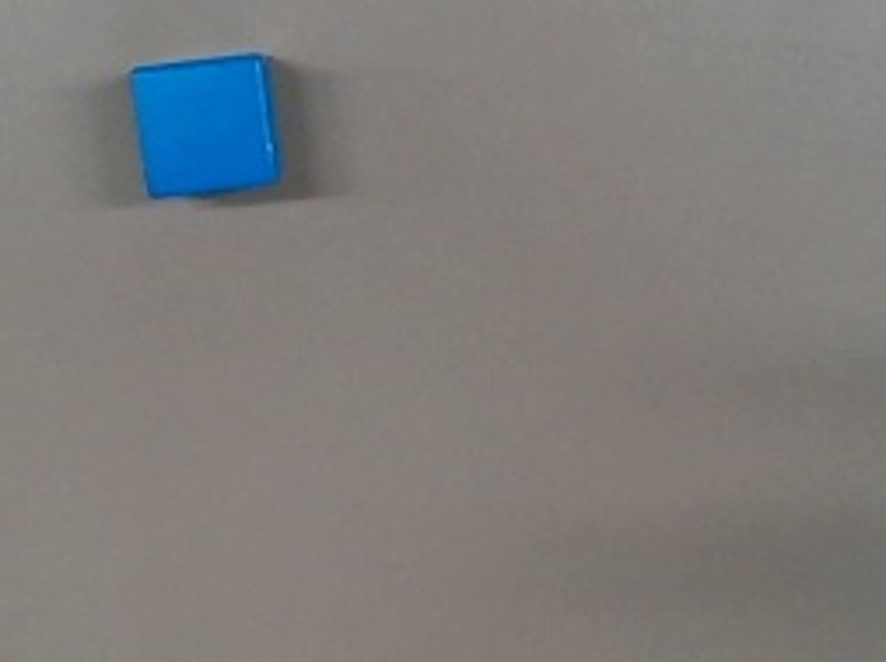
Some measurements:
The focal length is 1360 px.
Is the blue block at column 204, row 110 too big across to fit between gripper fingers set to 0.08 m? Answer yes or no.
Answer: no
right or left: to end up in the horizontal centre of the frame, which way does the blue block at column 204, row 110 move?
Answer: right
